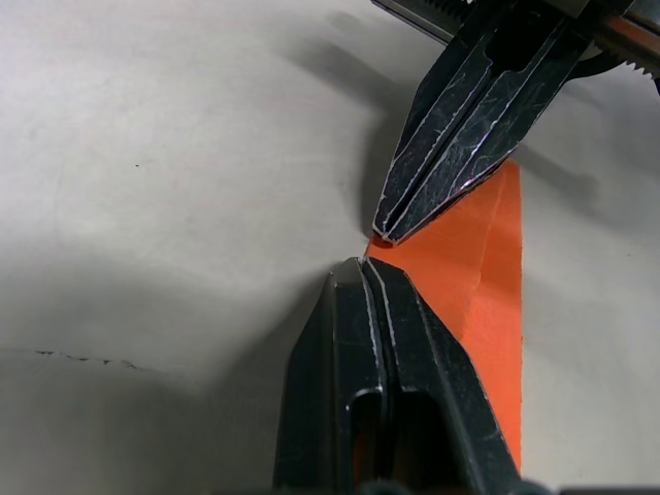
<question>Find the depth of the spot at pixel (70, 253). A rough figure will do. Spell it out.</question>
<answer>Eight centimetres.</answer>
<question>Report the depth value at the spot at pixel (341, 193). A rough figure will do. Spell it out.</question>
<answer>Eleven centimetres.</answer>
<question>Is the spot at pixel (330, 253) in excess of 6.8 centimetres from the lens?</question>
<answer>Yes.</answer>
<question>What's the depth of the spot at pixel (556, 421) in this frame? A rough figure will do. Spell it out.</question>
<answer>Ten centimetres.</answer>
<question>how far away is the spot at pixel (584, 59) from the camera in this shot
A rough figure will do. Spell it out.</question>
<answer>Eleven centimetres.</answer>
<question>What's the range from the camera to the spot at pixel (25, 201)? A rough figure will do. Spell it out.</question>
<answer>Nine centimetres.</answer>
